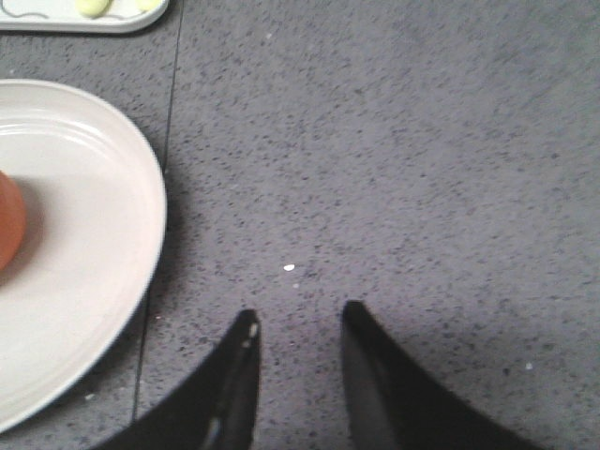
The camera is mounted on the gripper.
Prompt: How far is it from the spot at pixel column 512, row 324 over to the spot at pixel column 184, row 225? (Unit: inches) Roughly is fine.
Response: 7 in

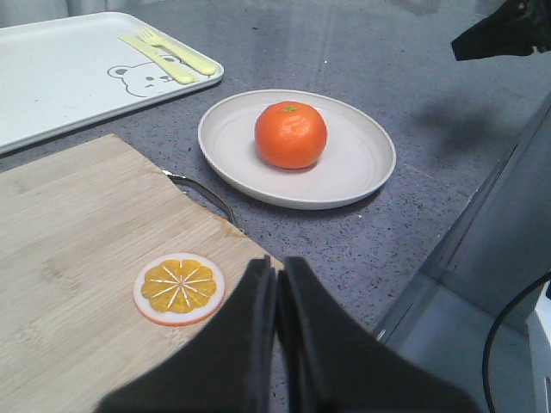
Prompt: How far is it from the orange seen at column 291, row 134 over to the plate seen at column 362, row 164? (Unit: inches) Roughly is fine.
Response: 4 in

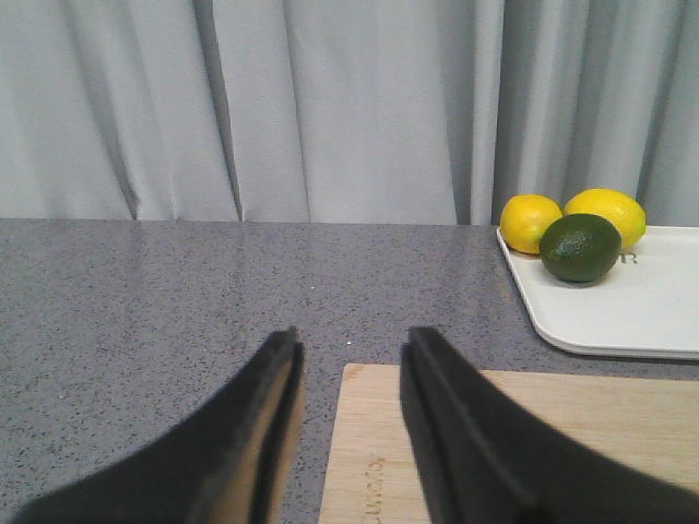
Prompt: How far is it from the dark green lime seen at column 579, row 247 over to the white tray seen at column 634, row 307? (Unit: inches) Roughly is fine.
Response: 3 in

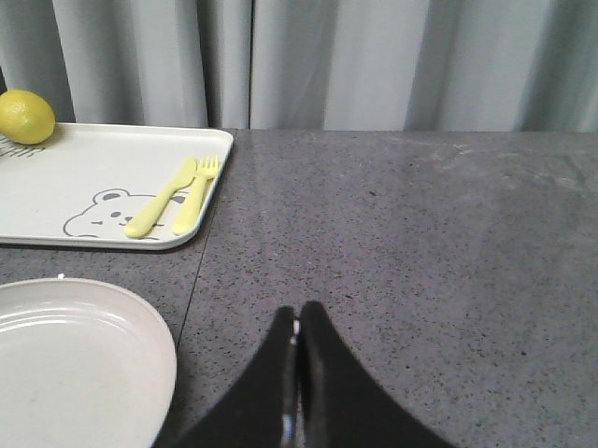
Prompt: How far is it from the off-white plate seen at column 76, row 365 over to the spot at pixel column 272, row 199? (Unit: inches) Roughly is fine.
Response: 10 in

